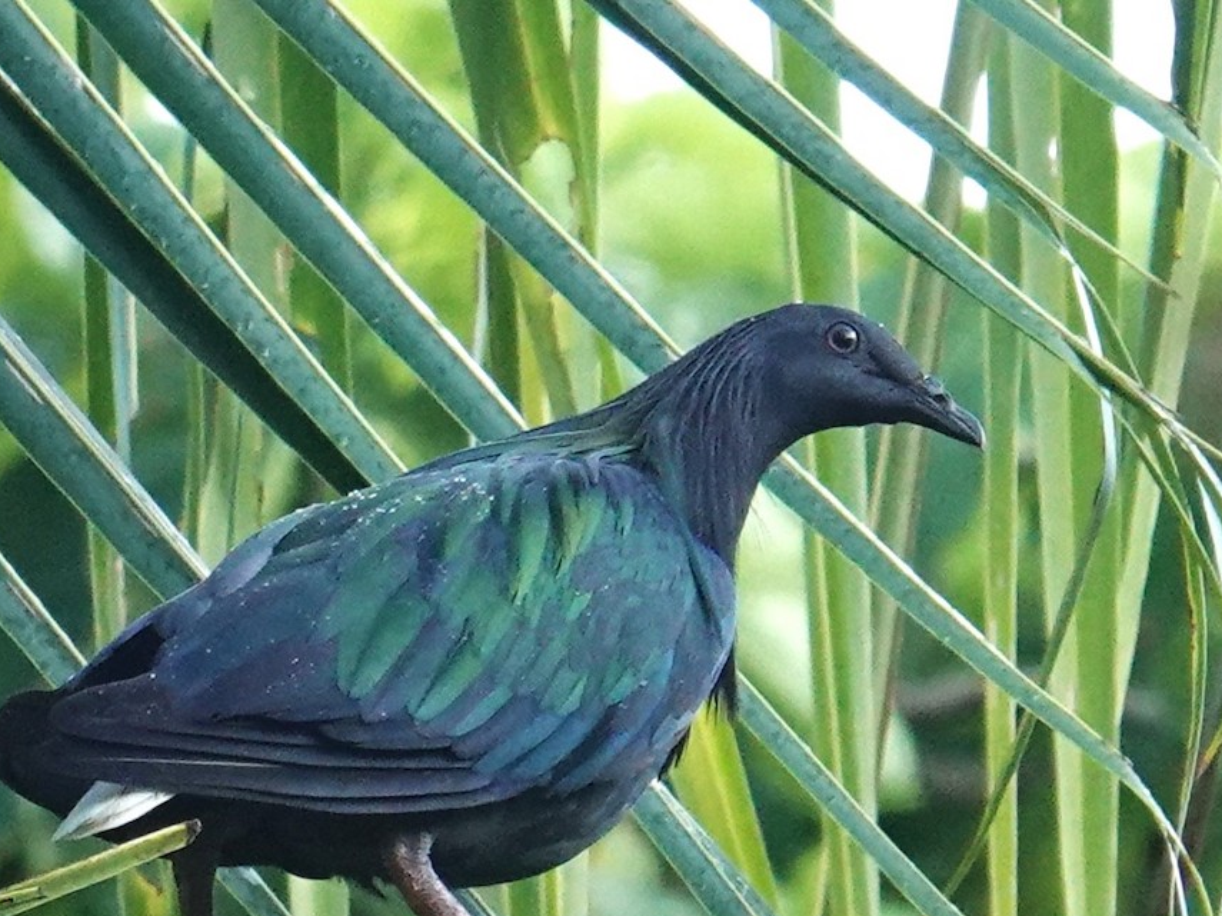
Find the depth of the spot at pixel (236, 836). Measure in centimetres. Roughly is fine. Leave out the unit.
118
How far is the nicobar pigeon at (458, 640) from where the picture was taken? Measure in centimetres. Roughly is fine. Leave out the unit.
118
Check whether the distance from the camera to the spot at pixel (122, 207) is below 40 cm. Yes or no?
no
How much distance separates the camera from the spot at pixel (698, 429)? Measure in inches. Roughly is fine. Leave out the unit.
52
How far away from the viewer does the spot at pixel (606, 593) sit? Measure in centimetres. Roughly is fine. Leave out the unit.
122
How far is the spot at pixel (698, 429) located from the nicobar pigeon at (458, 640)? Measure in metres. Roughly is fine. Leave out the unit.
0.18
